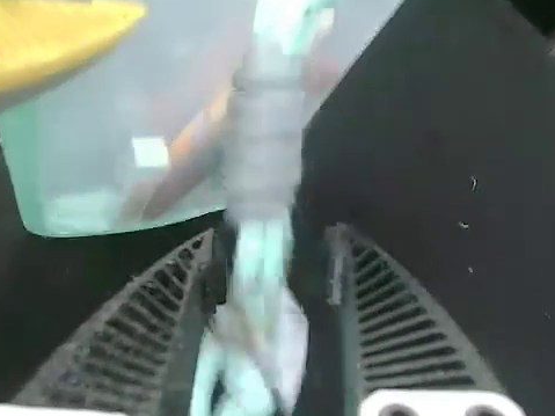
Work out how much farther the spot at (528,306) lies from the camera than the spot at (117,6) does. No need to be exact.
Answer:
23 cm
